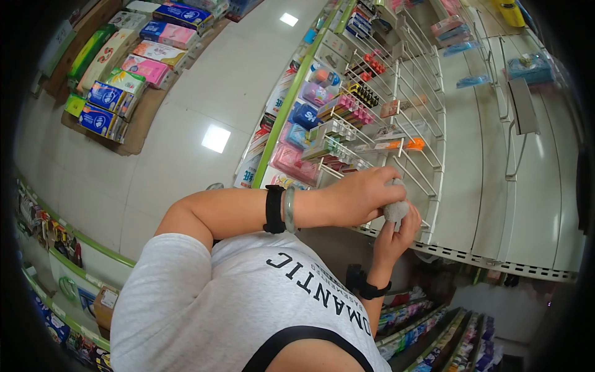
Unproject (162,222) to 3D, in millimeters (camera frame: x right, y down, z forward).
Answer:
(-202, 53, 217)

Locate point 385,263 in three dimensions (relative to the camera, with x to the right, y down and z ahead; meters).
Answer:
(0.159, 0.147, 0.317)

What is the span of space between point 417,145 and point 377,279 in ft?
1.112

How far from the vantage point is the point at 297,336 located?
149 millimetres

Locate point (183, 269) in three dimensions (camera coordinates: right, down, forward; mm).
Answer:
(-119, 84, 152)

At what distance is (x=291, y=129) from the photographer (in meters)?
0.884

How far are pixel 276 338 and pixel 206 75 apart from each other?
60.10 inches

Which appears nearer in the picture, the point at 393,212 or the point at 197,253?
the point at 197,253

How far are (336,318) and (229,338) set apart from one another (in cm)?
15.7

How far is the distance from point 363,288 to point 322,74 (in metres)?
1.026

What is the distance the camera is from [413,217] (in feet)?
1.021

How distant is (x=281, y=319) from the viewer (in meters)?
0.155

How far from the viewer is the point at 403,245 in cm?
30.1

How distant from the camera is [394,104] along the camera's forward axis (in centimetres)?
61.3

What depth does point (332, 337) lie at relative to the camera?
0.553 ft

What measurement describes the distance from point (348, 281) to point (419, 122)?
1.710 feet

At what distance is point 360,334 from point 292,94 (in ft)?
3.380

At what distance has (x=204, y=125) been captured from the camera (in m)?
1.128

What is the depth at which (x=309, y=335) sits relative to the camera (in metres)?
0.157
